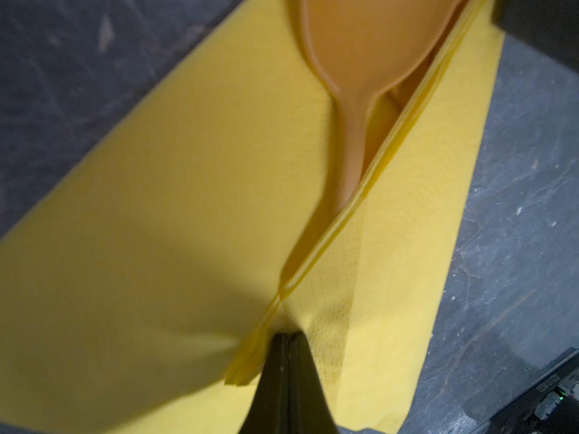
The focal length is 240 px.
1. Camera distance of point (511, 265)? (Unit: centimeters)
Around 15.9 cm
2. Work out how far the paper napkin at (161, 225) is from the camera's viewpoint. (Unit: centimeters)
Around 6.3 cm
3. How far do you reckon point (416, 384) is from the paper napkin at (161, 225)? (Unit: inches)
Around 7.2 in
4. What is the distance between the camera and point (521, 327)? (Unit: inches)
Around 8.2 in
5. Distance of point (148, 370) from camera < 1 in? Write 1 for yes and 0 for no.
0
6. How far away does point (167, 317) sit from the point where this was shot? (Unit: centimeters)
Around 7.3 cm
